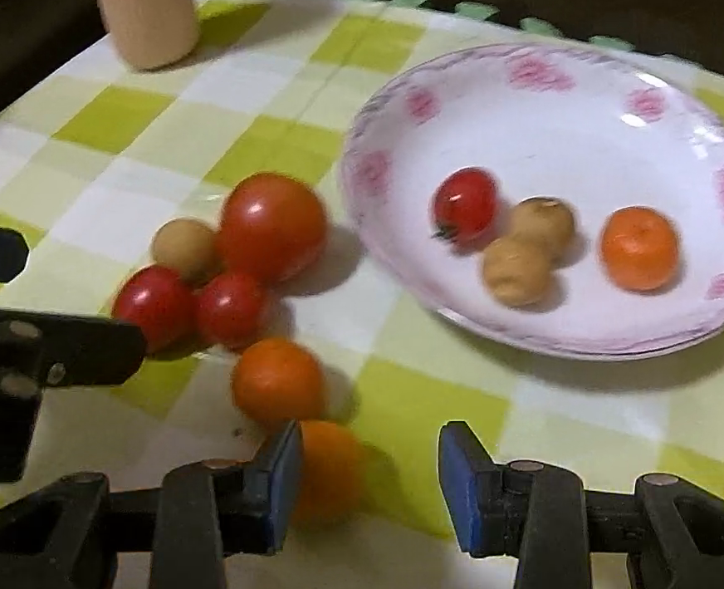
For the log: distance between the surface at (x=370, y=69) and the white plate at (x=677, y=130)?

17.4 cm

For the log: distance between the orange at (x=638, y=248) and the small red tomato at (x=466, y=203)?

6.8 cm

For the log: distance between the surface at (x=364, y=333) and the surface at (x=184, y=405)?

7.3 cm

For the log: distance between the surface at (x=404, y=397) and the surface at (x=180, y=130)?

19.5 cm

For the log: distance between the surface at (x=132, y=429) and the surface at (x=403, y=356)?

10.4 cm

